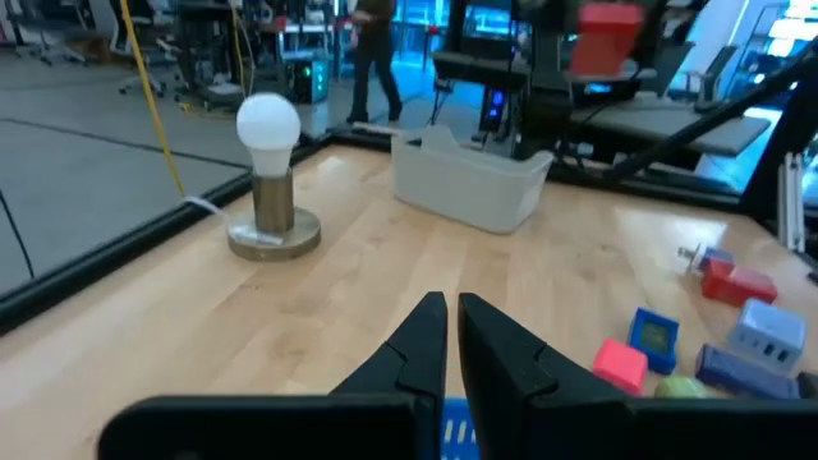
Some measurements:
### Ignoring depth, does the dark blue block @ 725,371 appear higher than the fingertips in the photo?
No.

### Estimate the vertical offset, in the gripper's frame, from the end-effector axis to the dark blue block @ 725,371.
It's 15.0 cm down in the gripper's frame.

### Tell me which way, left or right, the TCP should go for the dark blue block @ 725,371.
Right, no doubt.

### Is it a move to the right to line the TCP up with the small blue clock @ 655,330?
yes

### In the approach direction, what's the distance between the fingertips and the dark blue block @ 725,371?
Still 16.3 cm.

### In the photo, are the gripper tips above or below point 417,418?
In the photo, the gripper tips are above point 417,418.

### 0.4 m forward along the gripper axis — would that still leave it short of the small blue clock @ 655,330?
no

